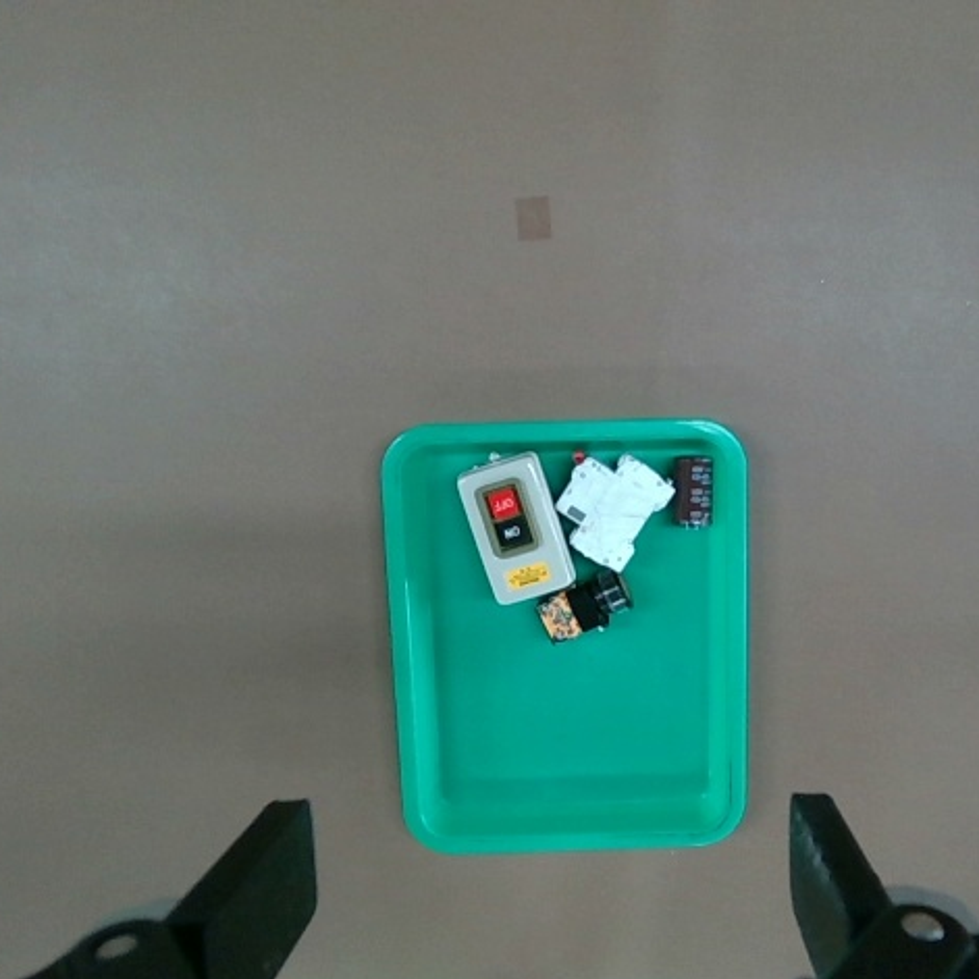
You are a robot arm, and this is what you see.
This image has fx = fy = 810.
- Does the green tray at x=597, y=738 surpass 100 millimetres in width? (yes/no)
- Yes
